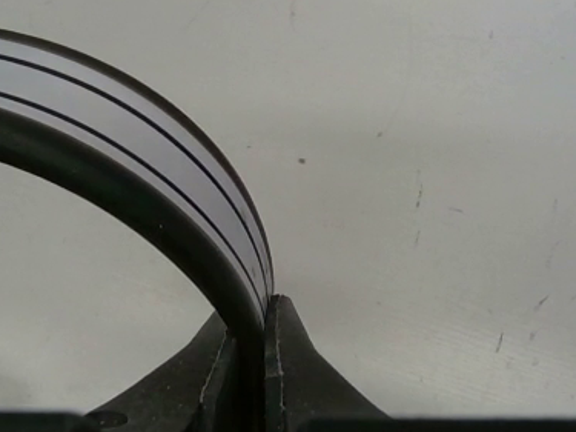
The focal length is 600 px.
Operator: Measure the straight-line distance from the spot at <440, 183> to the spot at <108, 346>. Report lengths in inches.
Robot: Approx. 13.0 in
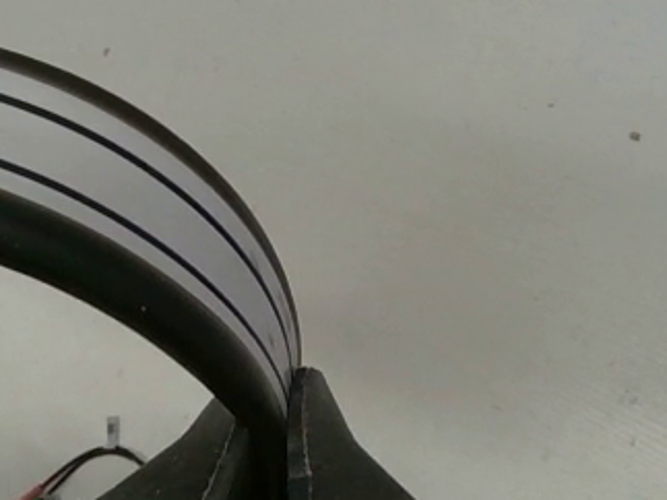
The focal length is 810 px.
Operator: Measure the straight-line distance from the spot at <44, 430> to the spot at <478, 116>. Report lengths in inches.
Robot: Approx. 14.9 in
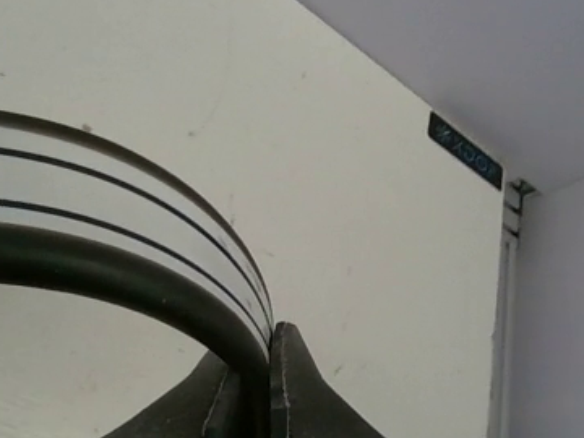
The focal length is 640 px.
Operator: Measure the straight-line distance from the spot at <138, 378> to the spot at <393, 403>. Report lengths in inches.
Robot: Approx. 8.0 in
